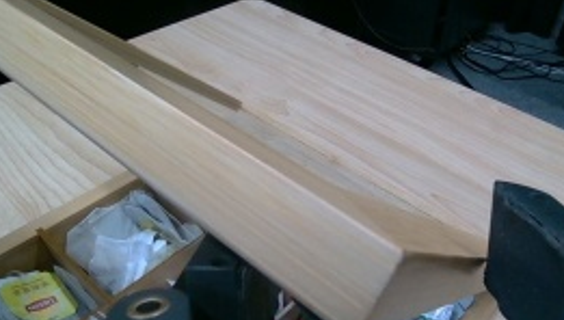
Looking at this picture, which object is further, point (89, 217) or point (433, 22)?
point (433, 22)

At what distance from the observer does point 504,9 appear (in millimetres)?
2149

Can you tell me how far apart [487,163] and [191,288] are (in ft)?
1.340

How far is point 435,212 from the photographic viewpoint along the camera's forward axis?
0.377 m

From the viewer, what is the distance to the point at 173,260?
0.259m

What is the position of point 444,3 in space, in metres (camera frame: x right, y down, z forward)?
(0.596, -0.576, 1.689)

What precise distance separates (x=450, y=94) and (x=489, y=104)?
0.045 meters

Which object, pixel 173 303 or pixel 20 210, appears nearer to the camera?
pixel 173 303

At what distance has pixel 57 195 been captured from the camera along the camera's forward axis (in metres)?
0.405

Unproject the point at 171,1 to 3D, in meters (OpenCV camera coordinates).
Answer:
(-0.263, -0.387, 1.213)

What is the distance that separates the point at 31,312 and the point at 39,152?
0.762 feet

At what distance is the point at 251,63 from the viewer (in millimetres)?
567

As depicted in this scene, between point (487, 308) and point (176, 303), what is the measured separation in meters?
0.195

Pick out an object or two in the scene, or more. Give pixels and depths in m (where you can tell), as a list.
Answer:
- yellow tea bag [39,299]: 0.258 m
- lid [215,165]

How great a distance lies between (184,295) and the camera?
7.2 centimetres

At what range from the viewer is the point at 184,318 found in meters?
0.067

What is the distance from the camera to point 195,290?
0.072m

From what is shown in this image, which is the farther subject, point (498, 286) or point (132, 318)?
point (498, 286)
